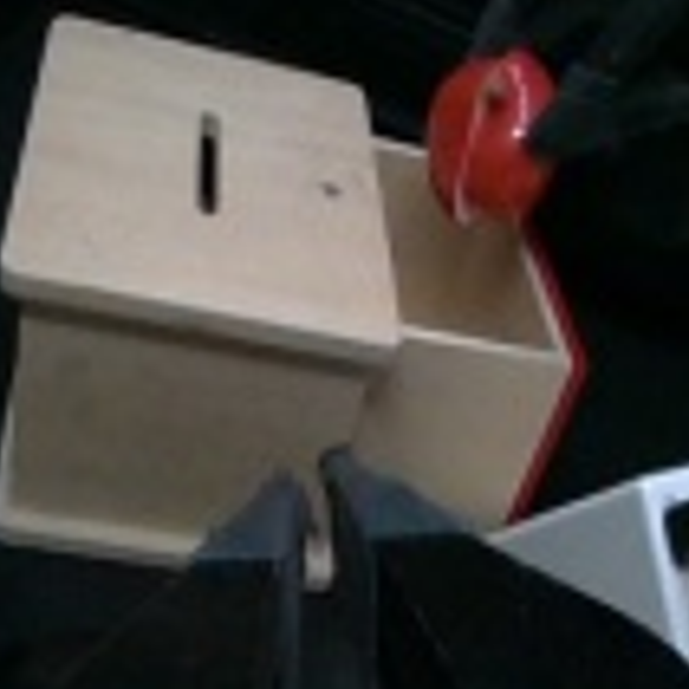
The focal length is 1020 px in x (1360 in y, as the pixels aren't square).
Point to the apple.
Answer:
(490,133)

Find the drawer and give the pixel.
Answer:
(217, 295)

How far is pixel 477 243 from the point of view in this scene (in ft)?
1.719

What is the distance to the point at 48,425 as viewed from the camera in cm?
40.8

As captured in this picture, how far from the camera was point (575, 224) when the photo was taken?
26.16 inches

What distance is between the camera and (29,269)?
1.204 feet

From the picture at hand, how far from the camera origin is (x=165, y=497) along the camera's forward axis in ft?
1.416

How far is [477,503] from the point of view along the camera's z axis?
494 millimetres
